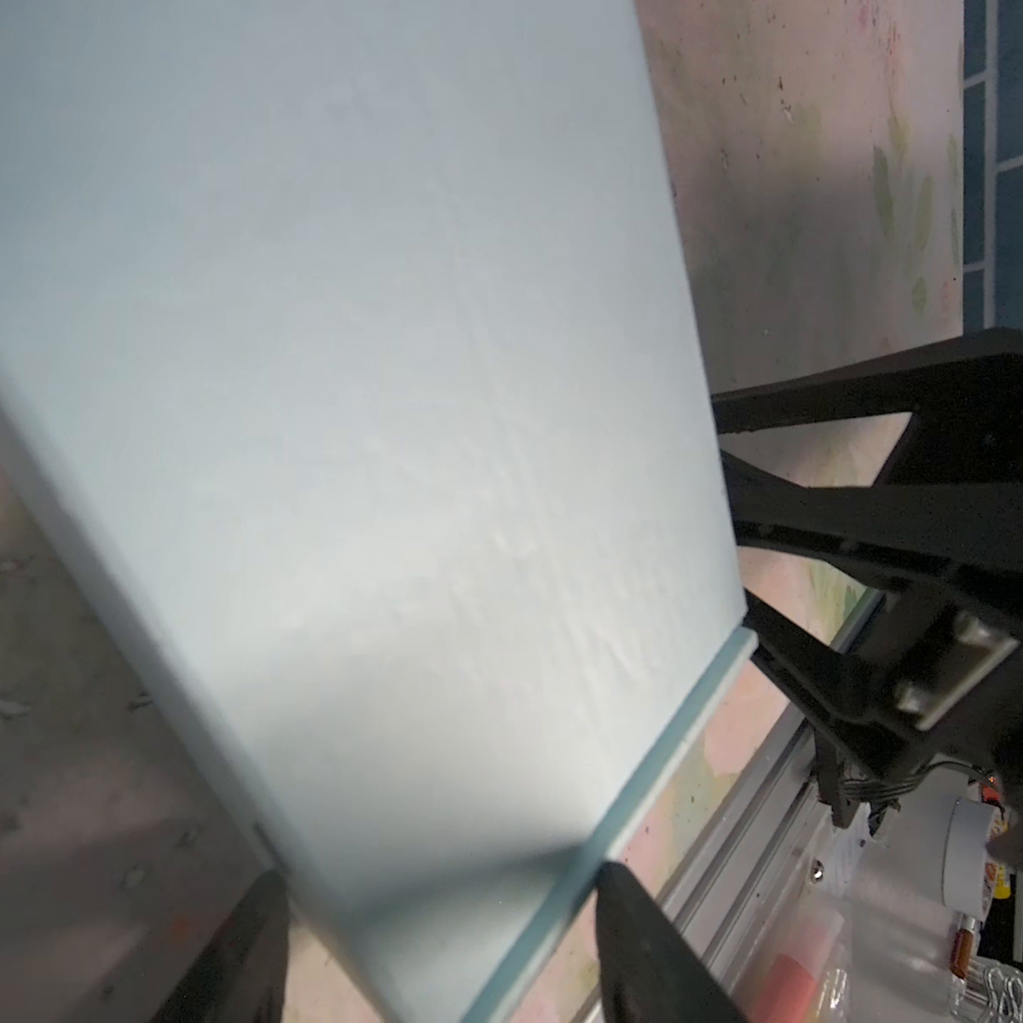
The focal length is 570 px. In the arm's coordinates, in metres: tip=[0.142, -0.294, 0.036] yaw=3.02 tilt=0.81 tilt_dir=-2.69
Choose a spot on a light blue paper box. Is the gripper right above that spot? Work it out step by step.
Light blue paper box: at (316, 399)
Going straight down, the gripper lands at: (433, 892)
Error right in the picture ≈ -0.028 m
Error up in the picture ≈ 0.068 m
Picture right, in the arm's axes = (cos(yaw), sin(yaw)) = (cos(3.02), sin(3.02)) = (-0.993, 0.121)
Picture up, in the arm's axes = (-sin(yaw), cos(yaw)) = (-0.121, -0.993)
Move = error right · picture right + error up · picture up = -0.028 · (-0.993, 0.121) + 0.068 · (-0.121, -0.993) = (0.020, -0.071) m
New position = tip + move = (0.142, -0.294) + (0.020, -0.071) = (0.162, -0.365) m
Length of the move = √(0.020² + (-0.071)²) = 0.074 m
Lined up (within 0.02 m)? 0.074 ≥ 0.02, so no
